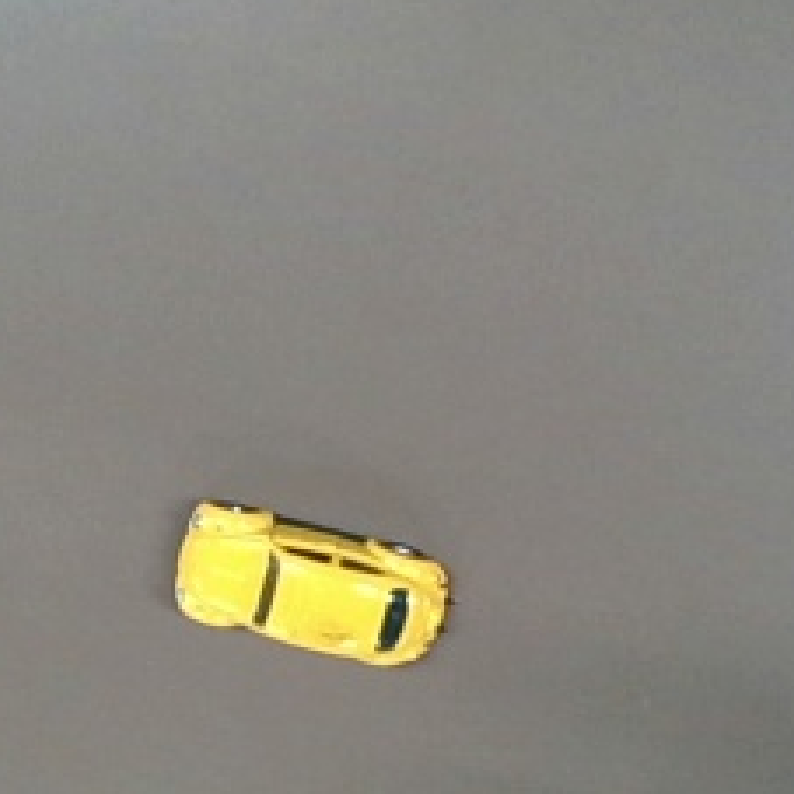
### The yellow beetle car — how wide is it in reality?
4.6 centimetres

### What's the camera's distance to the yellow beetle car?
51.1 centimetres

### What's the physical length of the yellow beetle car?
10.6 centimetres

